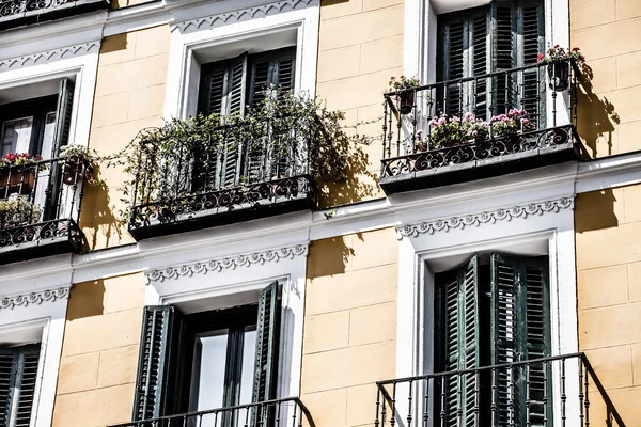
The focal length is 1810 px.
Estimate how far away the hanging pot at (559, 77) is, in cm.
1889.1
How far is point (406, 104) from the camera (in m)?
19.562
